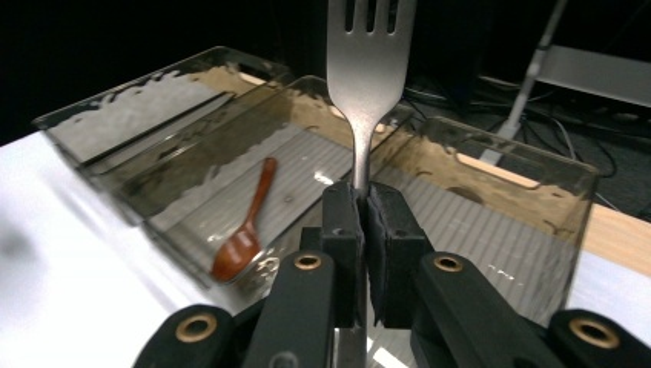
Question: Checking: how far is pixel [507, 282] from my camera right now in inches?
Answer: about 11.4 in

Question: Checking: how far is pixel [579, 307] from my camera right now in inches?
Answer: about 10.6 in

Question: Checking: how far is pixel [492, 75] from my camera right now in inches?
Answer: about 80.8 in

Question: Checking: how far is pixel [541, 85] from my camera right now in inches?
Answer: about 69.1 in

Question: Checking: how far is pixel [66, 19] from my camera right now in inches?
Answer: about 26.0 in

